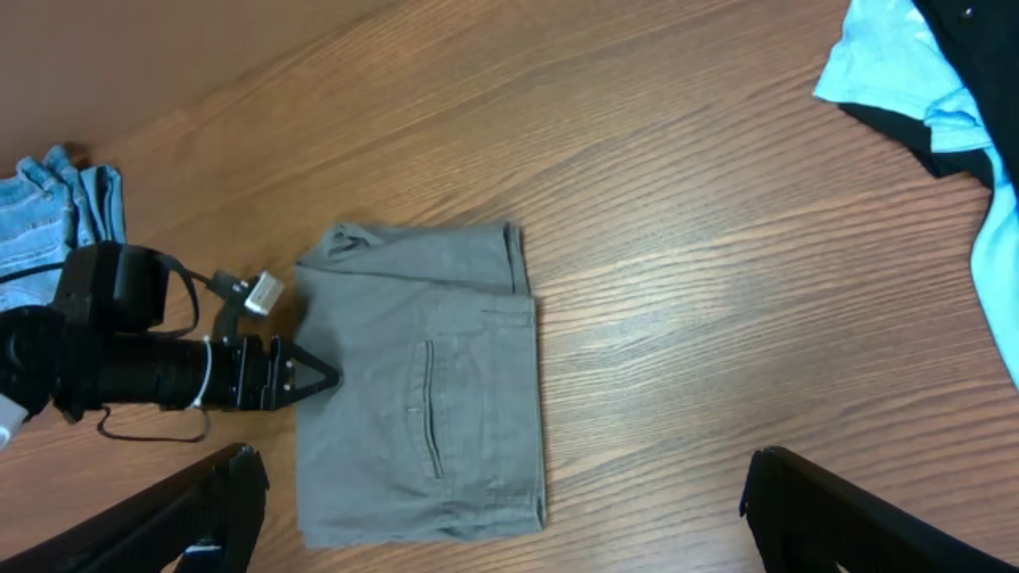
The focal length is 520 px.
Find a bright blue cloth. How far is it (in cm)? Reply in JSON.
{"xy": [61, 201], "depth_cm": 67.0}
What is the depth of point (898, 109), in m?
0.412
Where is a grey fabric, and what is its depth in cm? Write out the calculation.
Pixel: (422, 452)
Edges: (417, 230), (422, 540)
Apparent size = sqrt((422 - 417)^2 + (540 - 230)^2) = 310 px
Real size ≈ 30.2 cm
Depth = focal length * real size / apparent size = 520 * 30.2 / 310 = 50.7 cm
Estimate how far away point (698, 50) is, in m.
0.481
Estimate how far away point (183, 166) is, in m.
0.671
